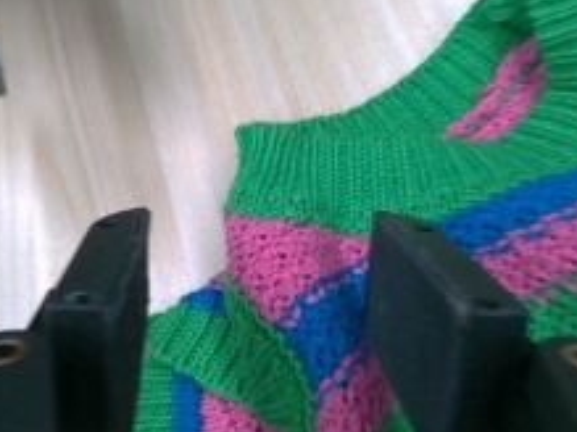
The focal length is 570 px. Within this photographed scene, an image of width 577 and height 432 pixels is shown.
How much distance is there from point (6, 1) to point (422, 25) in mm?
144

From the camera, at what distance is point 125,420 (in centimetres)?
8.0

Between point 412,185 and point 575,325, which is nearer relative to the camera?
point 575,325

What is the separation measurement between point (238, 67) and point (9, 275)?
94mm

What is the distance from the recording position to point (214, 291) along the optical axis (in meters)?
0.151

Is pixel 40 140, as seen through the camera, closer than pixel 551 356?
No

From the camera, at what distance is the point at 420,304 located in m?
0.080

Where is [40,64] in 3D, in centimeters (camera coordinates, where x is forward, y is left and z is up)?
(18.4, 8.4, 5.2)

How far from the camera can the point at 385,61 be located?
173 mm

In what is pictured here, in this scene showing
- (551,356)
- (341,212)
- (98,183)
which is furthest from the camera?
(98,183)

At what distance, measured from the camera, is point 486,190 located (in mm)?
126

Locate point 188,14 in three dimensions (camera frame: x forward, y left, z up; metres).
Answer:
(0.185, 0.033, 0.067)

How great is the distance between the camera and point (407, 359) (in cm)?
8.4

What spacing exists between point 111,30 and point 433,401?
160 millimetres

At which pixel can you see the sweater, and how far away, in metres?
[567,143], 0.152 metres

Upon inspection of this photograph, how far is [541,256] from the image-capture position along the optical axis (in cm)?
11.2

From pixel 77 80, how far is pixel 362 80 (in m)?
0.091

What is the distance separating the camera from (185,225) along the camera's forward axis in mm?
162
